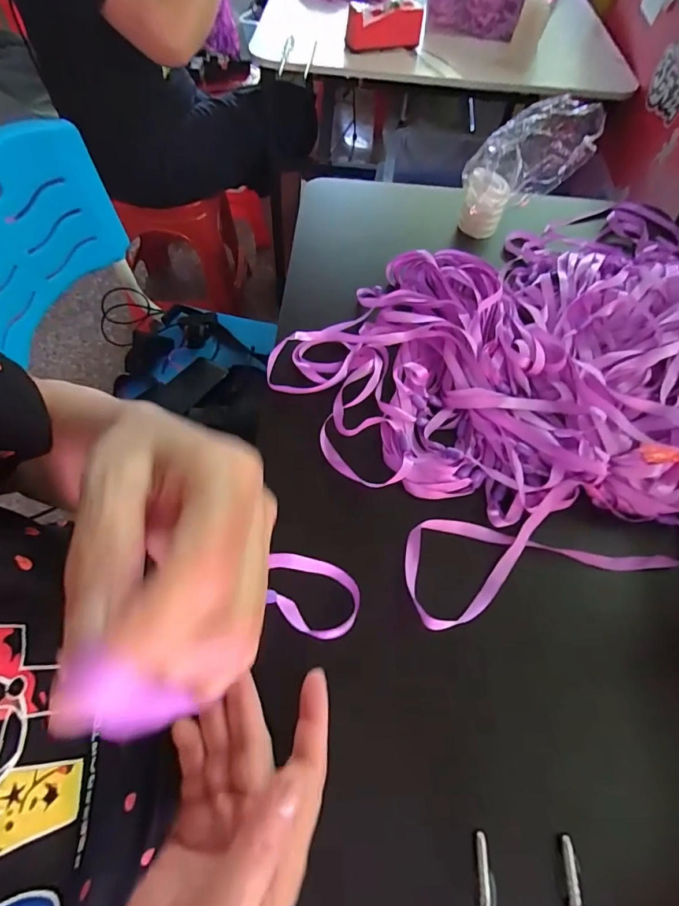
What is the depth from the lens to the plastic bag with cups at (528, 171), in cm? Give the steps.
Opposite edges: (458, 224), (605, 112)
Physical span across the line of sight ≈ 20.8 cm
Apparent span = √((605 - 458)² + (224 - 112)²) = 185 px
Focal length ≈ 450 px
Depth = focal length · physical span / apparent span = 450 · 20.8 / 185 = 50.6 cm
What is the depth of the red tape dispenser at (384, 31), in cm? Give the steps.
Opposite edges: (346, 28), (422, 26)
Physical span across the line of sight ≈ 16.1 cm
Apparent span = √((422 - 346)² + (28 - 26)²) = 76 px
Depth = focal length · physical span / apparent span = 450 · 16.1 / 76 = 95.3 cm
